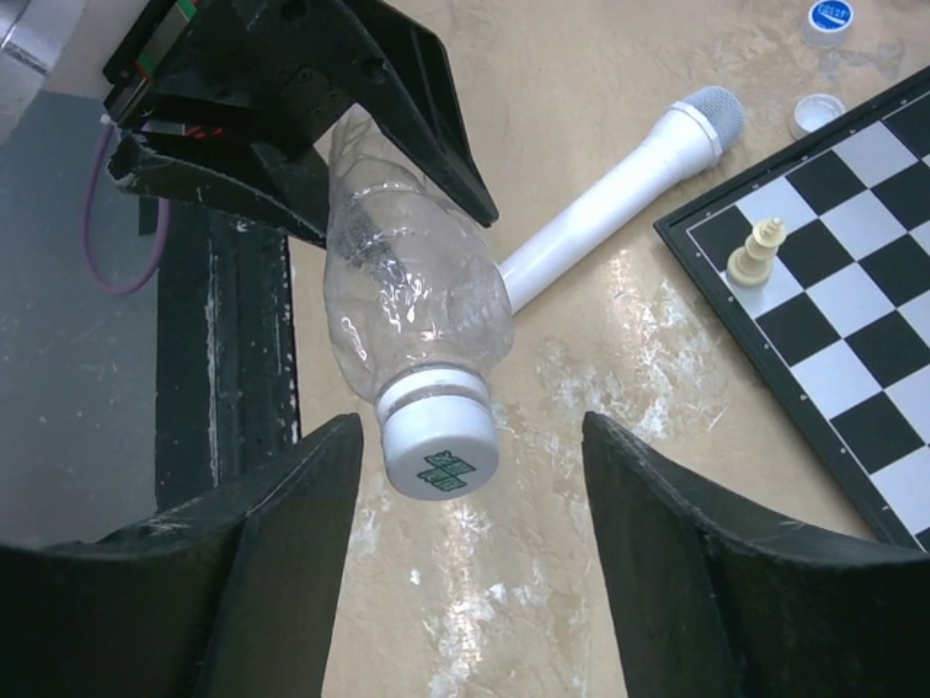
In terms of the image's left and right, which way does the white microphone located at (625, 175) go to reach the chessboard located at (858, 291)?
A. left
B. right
B. right
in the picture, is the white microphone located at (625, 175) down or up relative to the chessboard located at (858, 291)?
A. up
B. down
A. up
